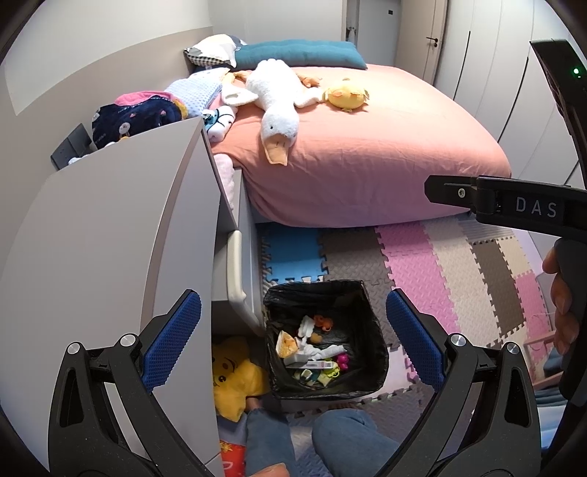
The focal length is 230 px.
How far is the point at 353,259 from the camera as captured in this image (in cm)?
98.6

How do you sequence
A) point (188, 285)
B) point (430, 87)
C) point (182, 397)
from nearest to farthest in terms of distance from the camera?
point (182, 397) → point (188, 285) → point (430, 87)

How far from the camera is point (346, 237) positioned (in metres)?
1.06

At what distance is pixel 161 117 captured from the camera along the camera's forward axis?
452mm

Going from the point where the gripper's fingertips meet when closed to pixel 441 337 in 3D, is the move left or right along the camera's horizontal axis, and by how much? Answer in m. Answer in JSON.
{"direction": "right", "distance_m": 0.055}

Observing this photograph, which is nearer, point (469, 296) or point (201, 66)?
point (469, 296)

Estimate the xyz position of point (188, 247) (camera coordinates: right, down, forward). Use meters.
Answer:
(-0.131, 0.016, 0.259)

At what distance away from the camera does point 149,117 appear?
43.4 cm

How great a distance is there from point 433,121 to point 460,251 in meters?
0.70

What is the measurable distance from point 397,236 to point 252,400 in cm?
97.3

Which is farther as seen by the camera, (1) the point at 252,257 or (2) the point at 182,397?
(1) the point at 252,257

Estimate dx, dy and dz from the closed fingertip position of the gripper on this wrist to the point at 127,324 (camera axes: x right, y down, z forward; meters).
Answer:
(-0.131, 0.037, 0.002)

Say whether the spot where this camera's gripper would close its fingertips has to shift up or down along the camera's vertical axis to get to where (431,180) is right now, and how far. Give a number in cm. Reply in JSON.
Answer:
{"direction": "up", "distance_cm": 7.0}

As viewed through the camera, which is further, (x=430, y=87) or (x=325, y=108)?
(x=430, y=87)

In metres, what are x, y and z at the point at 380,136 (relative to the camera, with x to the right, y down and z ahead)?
(0.337, -0.384, 0.788)

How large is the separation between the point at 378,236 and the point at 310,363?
0.67m

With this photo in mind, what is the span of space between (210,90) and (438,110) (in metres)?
1.23

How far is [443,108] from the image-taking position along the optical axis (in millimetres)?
1018

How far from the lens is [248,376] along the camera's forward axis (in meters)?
0.66

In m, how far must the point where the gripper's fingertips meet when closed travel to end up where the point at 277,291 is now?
0.58

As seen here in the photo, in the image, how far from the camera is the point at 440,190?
121 millimetres

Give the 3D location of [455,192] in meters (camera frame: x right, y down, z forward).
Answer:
(0.092, -0.024, 0.105)

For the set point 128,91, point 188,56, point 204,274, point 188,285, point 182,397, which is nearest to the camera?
point 182,397

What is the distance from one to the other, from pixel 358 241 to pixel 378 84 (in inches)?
42.48

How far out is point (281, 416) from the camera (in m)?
0.59

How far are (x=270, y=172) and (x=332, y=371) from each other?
28.72 inches

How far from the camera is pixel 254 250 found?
879 mm
